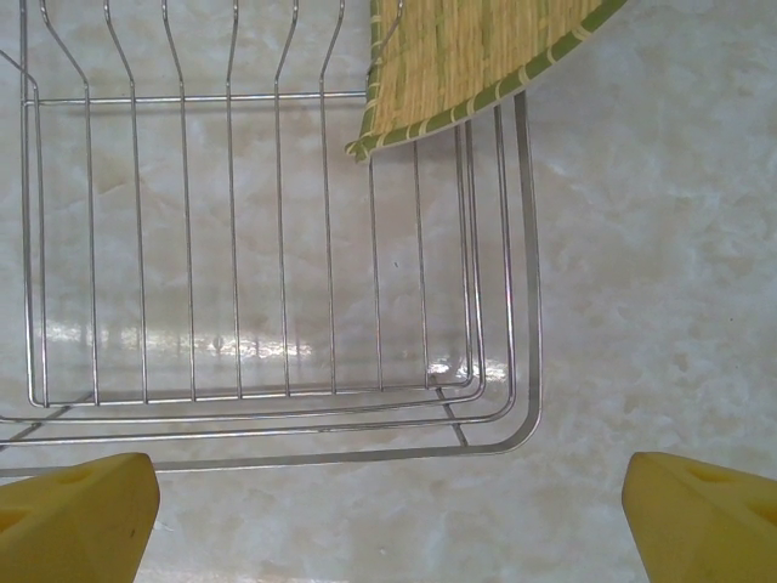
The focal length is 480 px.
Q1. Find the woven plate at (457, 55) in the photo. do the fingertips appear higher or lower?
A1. In the photo, the fingertips appear lower than the woven plate at (457, 55).

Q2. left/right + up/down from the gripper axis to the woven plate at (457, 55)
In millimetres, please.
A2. Shift 35 mm right and 78 mm up.

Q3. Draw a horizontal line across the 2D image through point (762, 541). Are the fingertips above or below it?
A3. In the 2D image, the fingertips are above point (762, 541).

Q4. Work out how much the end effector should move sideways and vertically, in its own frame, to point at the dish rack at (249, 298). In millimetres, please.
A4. Move 96 mm left and 72 mm down.

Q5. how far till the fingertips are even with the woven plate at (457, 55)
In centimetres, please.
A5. 20.5 cm.

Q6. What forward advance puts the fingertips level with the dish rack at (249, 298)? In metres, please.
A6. The dish rack at (249, 298) is 0.228 m ahead.

